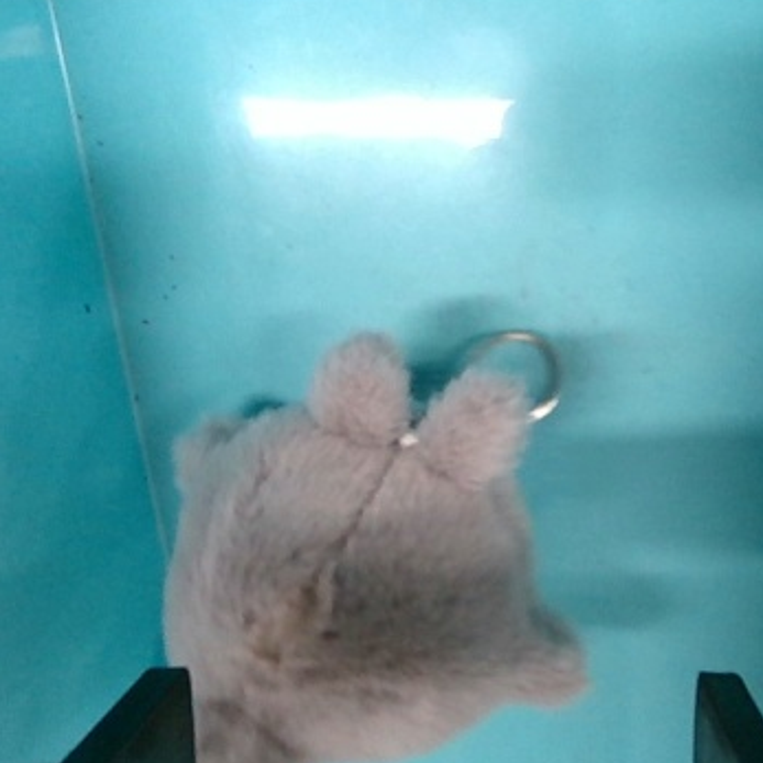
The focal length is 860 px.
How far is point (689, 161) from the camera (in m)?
0.200
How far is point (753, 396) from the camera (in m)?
0.216
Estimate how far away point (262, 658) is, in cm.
17.1
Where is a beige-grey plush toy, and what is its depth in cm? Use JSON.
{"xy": [357, 588], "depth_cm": 17.0}
